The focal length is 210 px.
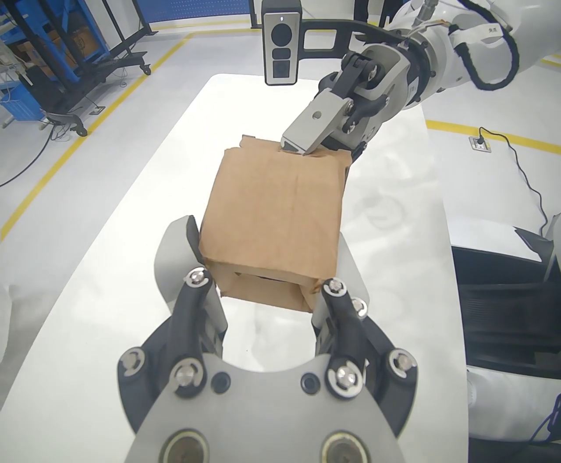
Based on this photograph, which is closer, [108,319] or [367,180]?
[108,319]

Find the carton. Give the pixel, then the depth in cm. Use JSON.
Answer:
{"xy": [276, 215], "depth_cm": 11.0}

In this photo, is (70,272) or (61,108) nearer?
(70,272)

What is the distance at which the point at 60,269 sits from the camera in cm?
103.4

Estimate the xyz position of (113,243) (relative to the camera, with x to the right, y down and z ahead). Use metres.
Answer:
(-0.269, 0.015, 0.356)

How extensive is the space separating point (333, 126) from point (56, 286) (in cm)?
144.0

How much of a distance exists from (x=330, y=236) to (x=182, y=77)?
2.54 metres

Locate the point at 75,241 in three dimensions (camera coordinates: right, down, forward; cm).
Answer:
(-107.1, 3.6, 111.4)

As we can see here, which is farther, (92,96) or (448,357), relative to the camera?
(92,96)

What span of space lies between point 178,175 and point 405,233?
0.44 m

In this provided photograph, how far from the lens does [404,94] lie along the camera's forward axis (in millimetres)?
165

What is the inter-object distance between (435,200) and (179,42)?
340.5 centimetres

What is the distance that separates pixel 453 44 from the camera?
0.426 feet

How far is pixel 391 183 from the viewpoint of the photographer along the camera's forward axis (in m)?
0.39

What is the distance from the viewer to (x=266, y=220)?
0.11 metres

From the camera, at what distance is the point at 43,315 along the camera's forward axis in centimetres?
92.1

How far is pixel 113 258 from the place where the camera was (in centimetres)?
34.2

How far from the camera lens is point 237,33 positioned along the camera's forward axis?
7.940 ft
